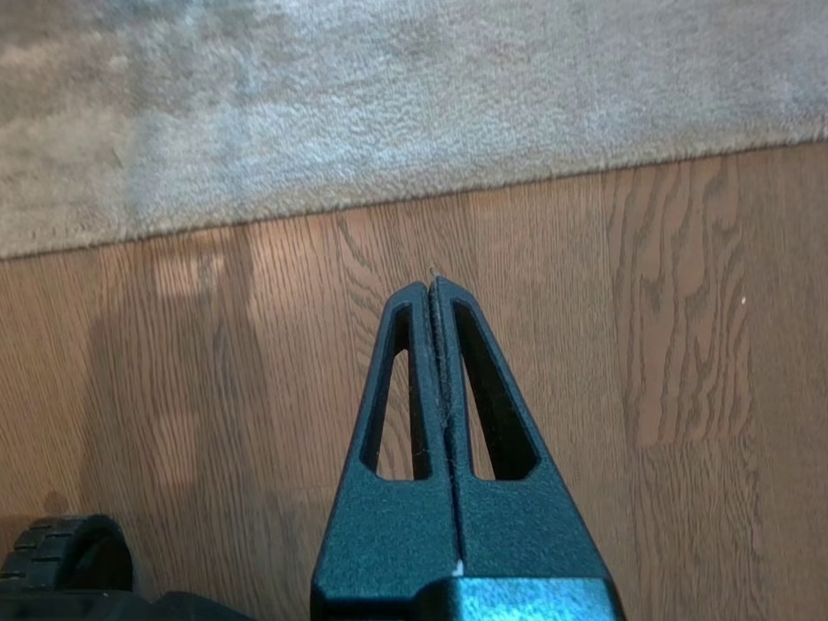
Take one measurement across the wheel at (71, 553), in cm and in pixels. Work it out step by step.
Actual size ≈ 10.8 cm
Opposite edges: (8, 556), (129, 552)
Size in pixels = √((129 − 8)² + (556 − 552)²) = 121 px
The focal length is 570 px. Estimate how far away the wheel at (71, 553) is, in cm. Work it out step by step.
Distance = focal length × actual size / size in pixels = 570 × 10.8 / 121 = 50.9 cm
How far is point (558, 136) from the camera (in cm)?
52.1
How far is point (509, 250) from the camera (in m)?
0.541
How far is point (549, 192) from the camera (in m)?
0.533
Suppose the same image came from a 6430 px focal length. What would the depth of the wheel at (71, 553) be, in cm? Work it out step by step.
Distance = focal length × actual size / size in pixels = 6430 × 10.8 / 121 = 573.9 cm
